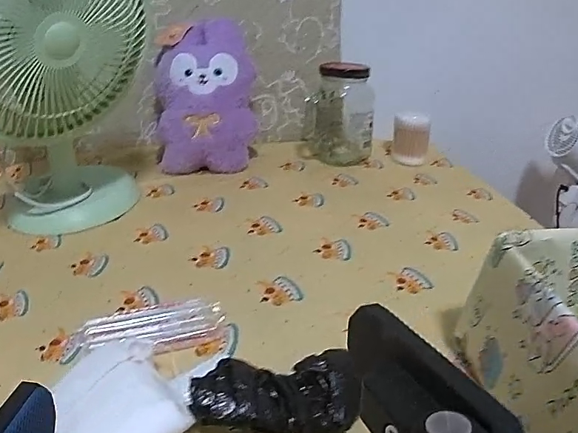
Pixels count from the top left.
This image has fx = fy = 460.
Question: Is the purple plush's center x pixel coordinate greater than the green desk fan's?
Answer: yes

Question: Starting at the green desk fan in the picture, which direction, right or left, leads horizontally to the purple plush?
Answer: right

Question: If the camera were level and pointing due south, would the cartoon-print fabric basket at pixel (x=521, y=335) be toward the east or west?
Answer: west

